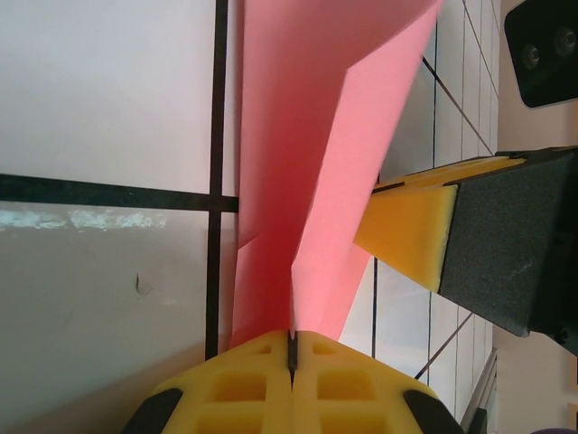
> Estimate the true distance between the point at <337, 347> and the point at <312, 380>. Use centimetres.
1.4 centimetres.
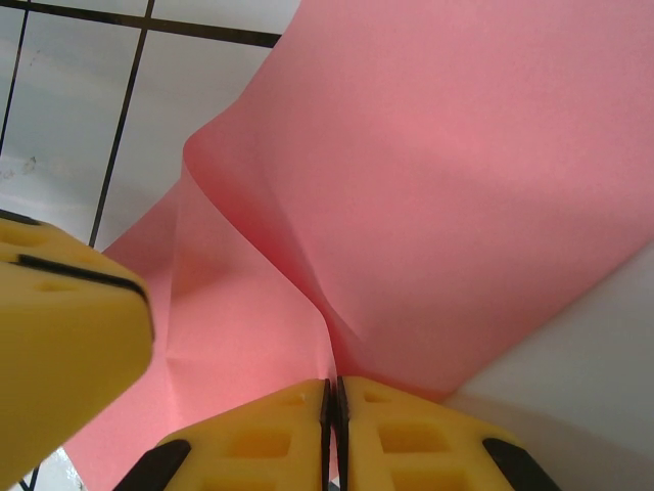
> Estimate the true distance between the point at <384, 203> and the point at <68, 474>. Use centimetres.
16.6 centimetres.
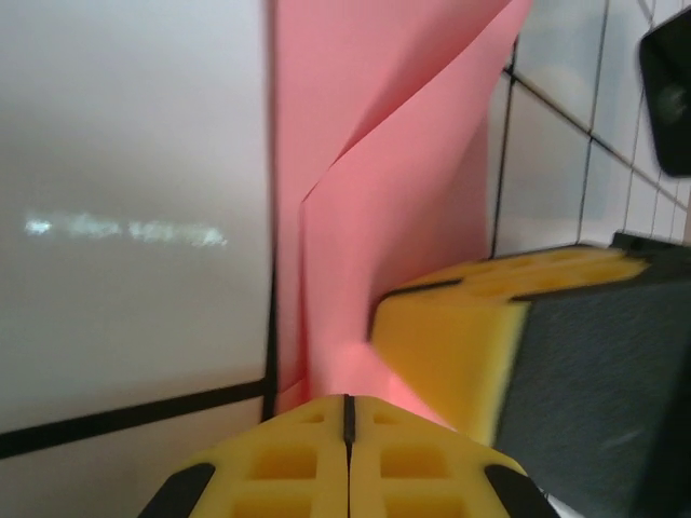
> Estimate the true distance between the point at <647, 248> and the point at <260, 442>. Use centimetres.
12.7 centimetres.
